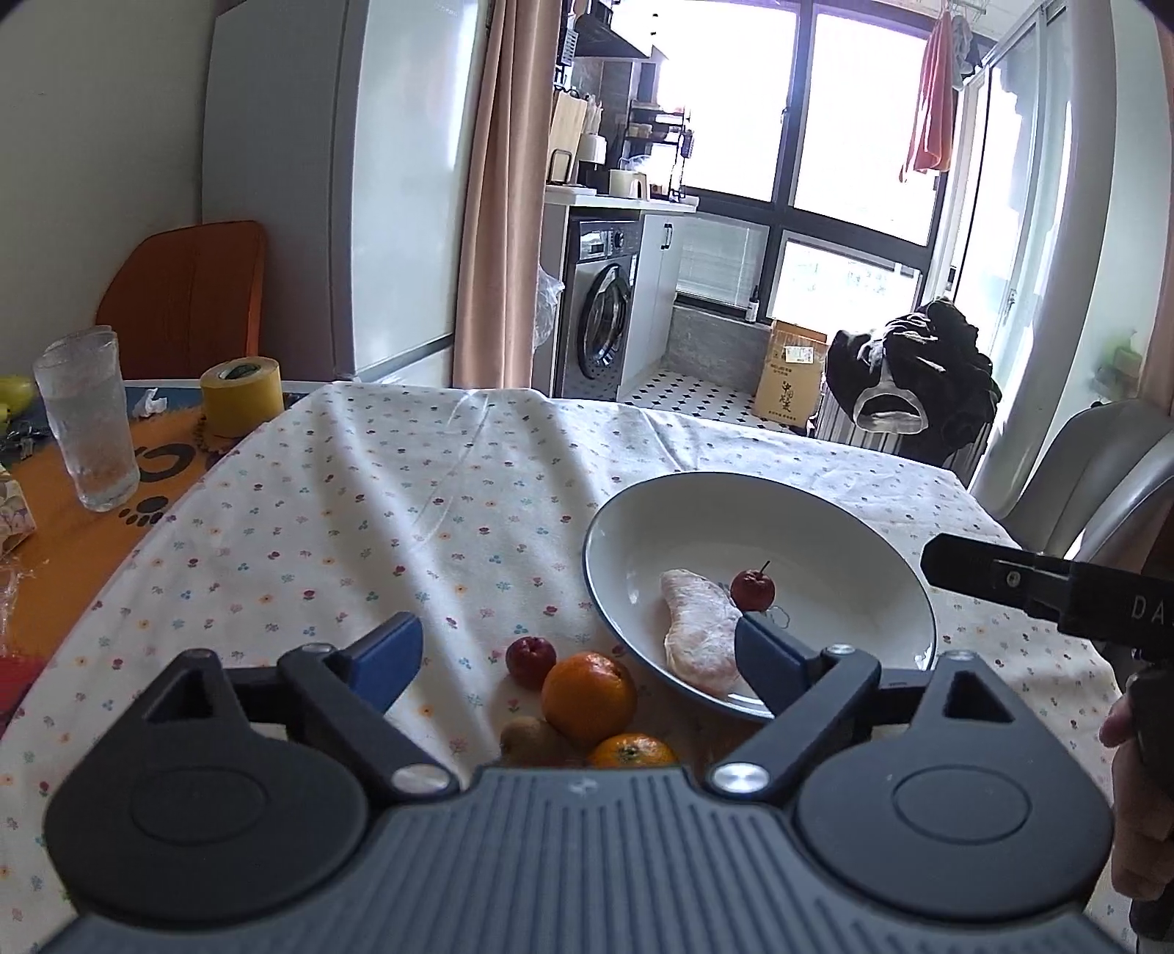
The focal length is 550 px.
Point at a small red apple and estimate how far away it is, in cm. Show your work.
Position in the image: (532, 657)
Edge pixels: (516, 681), (542, 637)
Size in the image = √((542 - 516)² + (681 - 637)²) = 51 px
Real size ≈ 2.4 cm
Depth = focal length × real size / size in the image = 550 × 2.4 / 51 = 25.9 cm
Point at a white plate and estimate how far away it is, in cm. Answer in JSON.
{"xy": [841, 584], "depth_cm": 31.7}
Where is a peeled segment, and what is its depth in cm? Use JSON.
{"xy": [698, 643], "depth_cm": 24.1}
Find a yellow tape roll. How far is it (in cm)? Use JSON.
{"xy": [242, 389], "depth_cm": 40.1}
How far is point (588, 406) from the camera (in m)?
0.523
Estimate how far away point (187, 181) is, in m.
0.845
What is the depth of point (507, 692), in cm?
24.4
